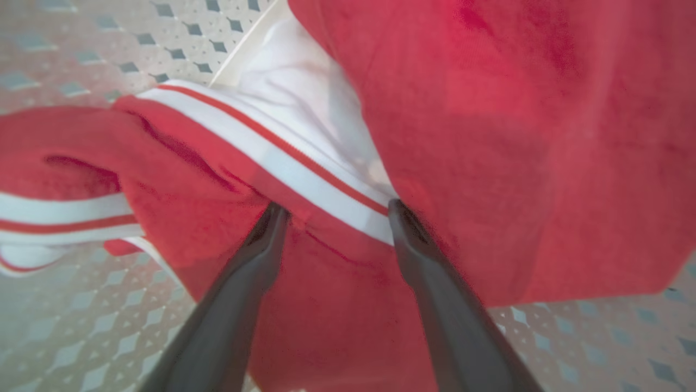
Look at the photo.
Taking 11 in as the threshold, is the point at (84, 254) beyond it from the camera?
no
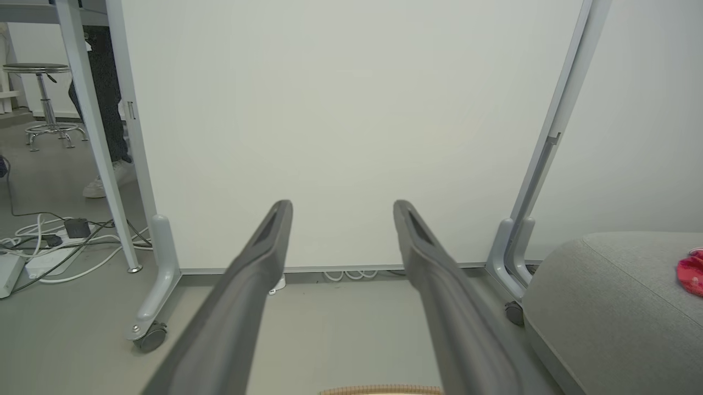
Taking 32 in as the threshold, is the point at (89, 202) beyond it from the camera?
yes
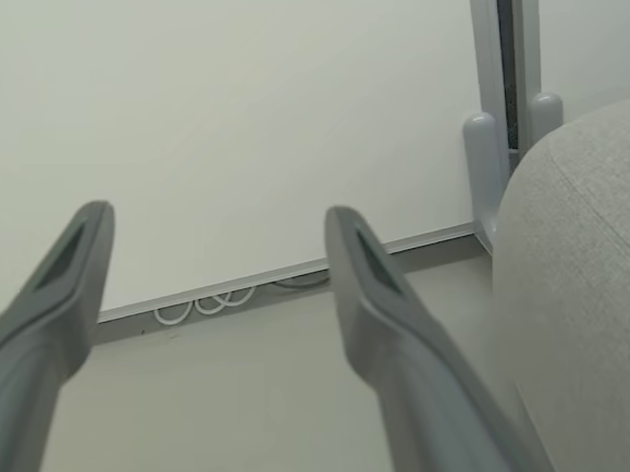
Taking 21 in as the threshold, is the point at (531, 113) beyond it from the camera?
yes
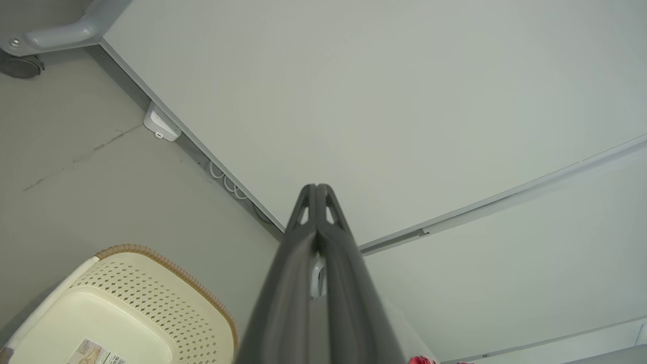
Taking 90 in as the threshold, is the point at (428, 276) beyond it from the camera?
no
